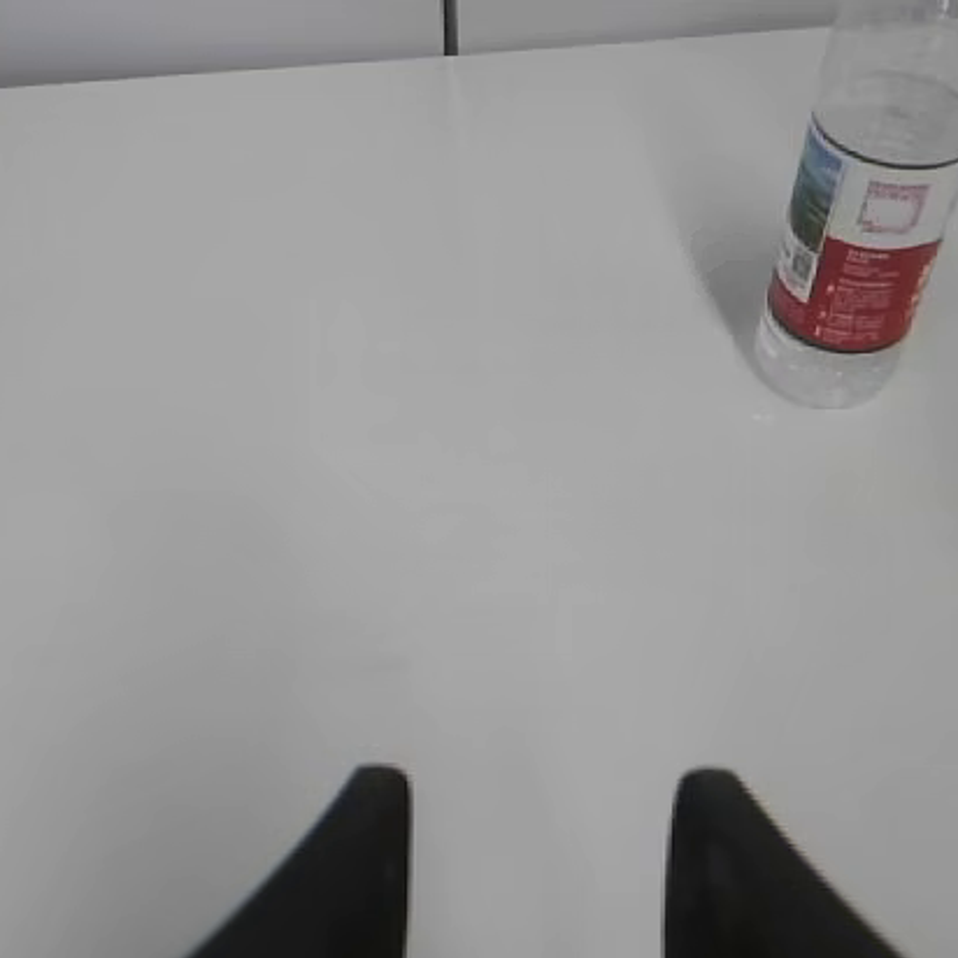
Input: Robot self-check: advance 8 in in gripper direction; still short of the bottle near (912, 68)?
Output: yes
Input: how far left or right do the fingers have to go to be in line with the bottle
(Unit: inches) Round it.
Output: right: 5 in
